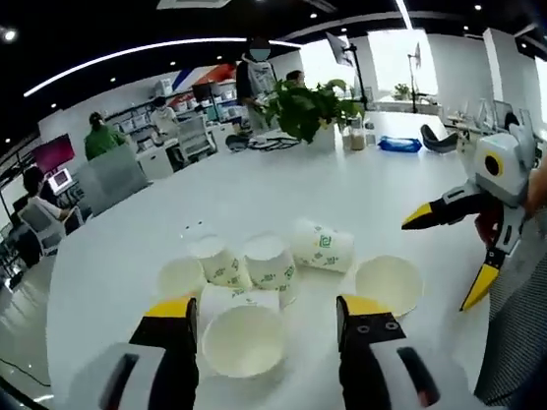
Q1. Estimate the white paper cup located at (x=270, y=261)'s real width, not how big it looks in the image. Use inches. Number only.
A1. 2.1

